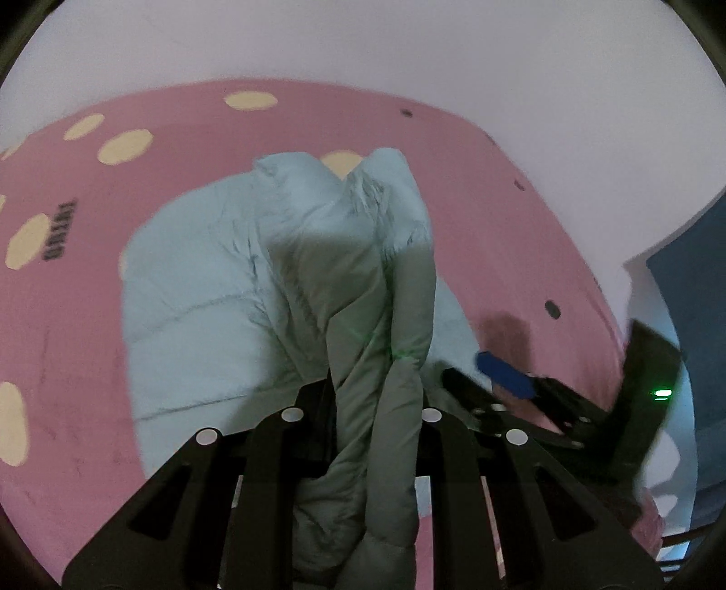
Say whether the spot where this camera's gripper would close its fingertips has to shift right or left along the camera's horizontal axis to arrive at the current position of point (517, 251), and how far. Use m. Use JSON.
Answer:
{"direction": "right", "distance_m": 0.280}

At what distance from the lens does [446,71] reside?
1.858ft

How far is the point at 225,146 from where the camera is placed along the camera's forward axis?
13.14 inches

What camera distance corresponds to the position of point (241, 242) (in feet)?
0.609

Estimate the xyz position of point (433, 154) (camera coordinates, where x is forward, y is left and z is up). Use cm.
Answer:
(52.8, -14.4, 31.0)

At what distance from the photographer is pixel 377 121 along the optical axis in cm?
52.1

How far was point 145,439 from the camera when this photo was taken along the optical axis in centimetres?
10.8

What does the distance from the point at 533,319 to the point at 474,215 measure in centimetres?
20.8

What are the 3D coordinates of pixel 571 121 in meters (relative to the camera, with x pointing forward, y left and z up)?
(0.551, -0.638, 0.550)

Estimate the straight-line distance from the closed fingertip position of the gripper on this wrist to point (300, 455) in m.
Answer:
0.067

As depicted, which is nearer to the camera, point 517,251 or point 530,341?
point 530,341

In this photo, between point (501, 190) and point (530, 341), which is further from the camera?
point (501, 190)

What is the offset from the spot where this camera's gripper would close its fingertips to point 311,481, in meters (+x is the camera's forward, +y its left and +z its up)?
(-0.063, 0.016, -0.019)

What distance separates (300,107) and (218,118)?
0.170m

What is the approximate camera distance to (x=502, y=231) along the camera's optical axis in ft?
1.530

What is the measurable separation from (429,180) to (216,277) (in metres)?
0.411

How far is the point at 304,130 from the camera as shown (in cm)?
41.5

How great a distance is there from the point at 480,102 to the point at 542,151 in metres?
0.260

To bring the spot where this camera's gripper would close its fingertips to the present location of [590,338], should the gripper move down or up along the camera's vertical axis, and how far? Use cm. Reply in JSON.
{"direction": "down", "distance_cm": 4.5}

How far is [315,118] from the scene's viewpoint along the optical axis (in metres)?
0.447

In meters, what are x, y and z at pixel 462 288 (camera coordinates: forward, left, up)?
(0.342, -0.123, 0.013)

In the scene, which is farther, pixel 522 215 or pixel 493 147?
pixel 493 147

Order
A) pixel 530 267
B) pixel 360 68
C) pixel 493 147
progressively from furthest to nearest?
1. pixel 493 147
2. pixel 360 68
3. pixel 530 267

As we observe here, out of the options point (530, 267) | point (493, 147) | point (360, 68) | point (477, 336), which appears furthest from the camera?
point (493, 147)

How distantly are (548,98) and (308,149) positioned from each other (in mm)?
857

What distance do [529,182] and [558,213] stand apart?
14.0cm

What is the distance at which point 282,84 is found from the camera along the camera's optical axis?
0.494 metres
